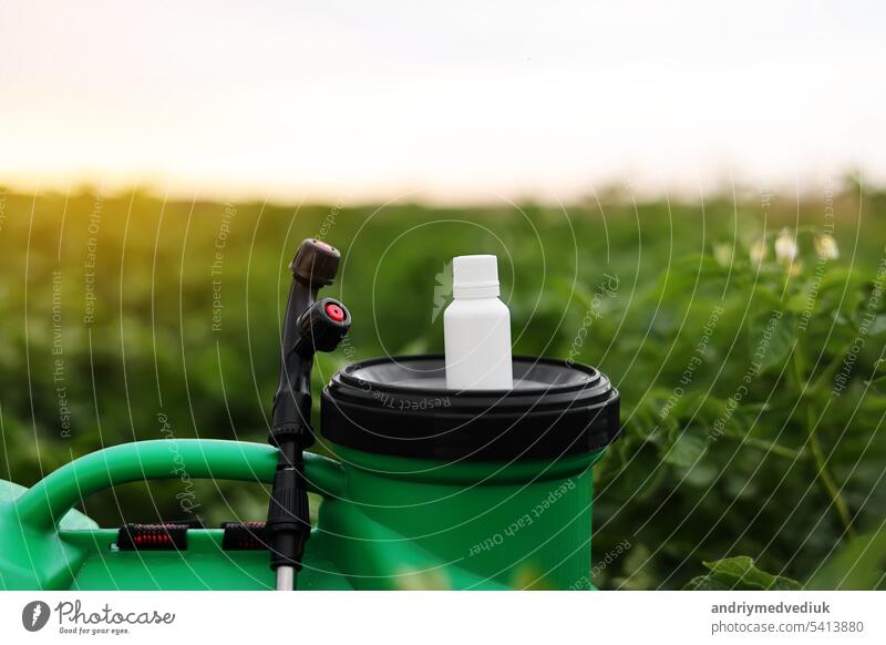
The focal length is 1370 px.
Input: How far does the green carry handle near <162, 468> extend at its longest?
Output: 17.0 cm
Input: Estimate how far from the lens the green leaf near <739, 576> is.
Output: 76.1 cm
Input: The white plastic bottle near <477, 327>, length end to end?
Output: 6.8 cm
